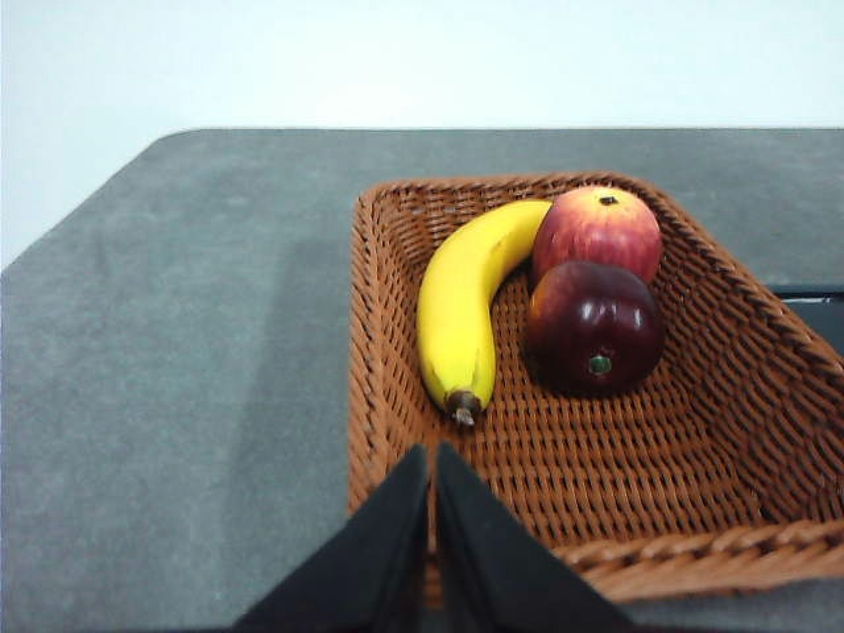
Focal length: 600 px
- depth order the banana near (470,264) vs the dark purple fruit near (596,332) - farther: The banana
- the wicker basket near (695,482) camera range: 25.6 cm
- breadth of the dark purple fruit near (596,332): 6.3 cm
